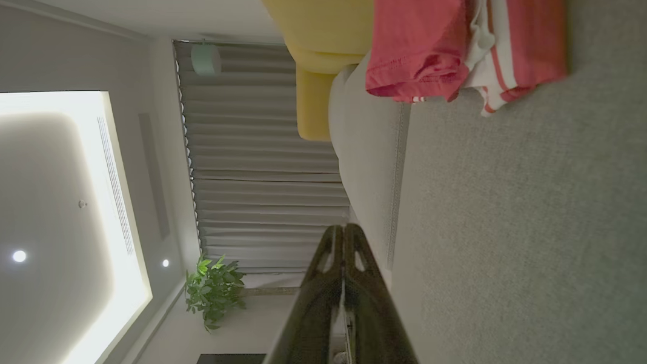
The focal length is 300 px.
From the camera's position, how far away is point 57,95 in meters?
2.257

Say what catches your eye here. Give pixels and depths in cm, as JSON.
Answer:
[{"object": "folded garment", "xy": [437, 34], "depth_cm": 17.3}]

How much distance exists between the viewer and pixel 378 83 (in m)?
0.255

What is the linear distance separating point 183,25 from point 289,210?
7.299 ft

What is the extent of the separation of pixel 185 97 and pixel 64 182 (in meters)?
1.519

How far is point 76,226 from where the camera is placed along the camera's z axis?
8.480ft

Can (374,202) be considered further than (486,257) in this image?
Yes

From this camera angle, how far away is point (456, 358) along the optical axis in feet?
0.664

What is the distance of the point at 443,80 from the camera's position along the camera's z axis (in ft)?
0.669

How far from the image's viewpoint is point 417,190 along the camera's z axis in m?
0.308

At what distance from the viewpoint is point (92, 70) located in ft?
8.477

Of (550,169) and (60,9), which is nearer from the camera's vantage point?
(550,169)

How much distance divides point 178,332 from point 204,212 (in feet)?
4.746

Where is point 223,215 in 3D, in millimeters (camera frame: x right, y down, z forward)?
(-1286, 445, 3919)

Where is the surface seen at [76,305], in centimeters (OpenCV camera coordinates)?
(-210.4, 104.8, 249.6)

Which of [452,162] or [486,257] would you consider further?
[452,162]

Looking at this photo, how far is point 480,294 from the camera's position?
0.181 meters

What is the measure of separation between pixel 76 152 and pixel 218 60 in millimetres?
1481
